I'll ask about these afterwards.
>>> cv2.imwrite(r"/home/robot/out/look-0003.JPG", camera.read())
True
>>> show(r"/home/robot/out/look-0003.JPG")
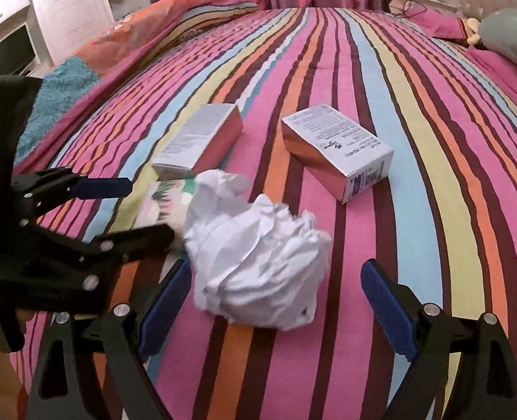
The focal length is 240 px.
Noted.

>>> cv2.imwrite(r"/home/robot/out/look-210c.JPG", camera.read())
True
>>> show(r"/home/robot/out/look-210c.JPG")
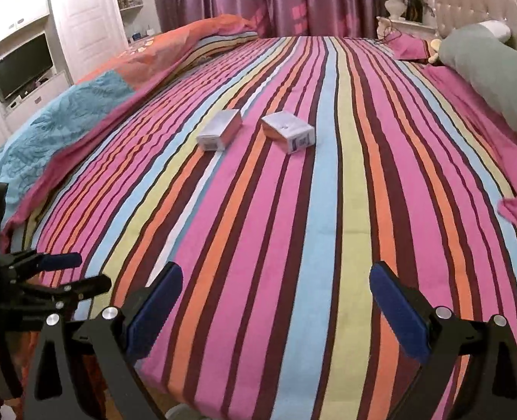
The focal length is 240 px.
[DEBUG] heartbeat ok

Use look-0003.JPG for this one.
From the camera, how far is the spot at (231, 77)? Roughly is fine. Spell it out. thirty-two centimetres
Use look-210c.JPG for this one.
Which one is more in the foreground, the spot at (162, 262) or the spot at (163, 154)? the spot at (162, 262)
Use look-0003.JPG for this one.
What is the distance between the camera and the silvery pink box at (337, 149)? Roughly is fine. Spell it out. fifteen centimetres
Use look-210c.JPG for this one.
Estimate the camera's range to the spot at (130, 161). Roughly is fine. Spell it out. forty-one centimetres
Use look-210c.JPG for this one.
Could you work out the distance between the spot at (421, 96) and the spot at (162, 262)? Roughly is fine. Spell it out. sixty-three centimetres
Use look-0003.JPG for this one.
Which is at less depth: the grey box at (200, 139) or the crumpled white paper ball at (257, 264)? the crumpled white paper ball
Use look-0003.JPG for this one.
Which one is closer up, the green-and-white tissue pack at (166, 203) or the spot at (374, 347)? the spot at (374, 347)
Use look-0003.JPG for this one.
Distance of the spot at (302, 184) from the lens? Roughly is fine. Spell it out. seventeen centimetres
